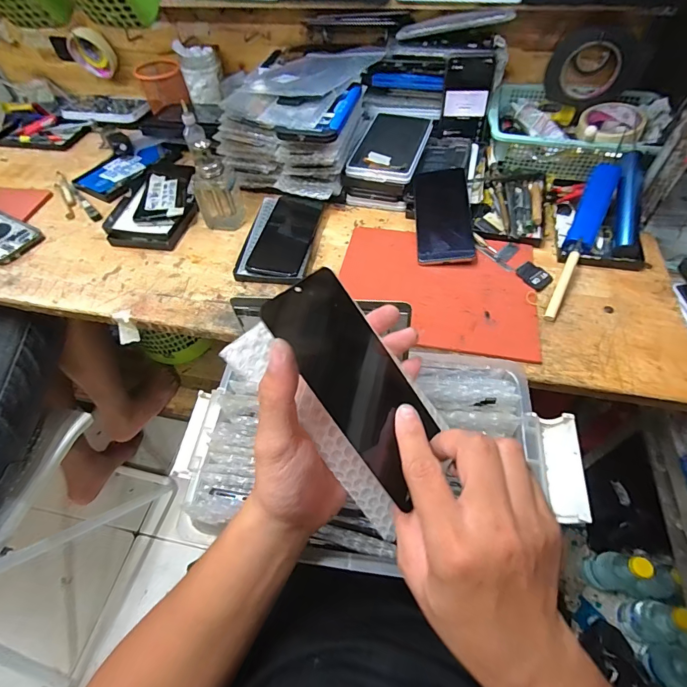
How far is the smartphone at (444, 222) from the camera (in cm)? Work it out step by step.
Edges: (441, 169), (448, 264)
Actual span across the line of sight ≈ 13.4 cm
Apparent span = √((448 - 441)² + (264 - 169)²) = 95 px
Focal length ≈ 390 px
Depth = focal length × actual span / apparent span = 390 × 13.4 / 95 = 55.0 cm
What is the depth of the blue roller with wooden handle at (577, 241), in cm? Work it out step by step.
Edges: (610, 163), (548, 321)
Actual span across the line of sight ≈ 22.0 cm
Apparent span = √((610 - 548)² + (321 - 163)²) = 170 px
Depth = focal length × actual span / apparent span = 390 × 22.0 / 170 = 50.5 cm
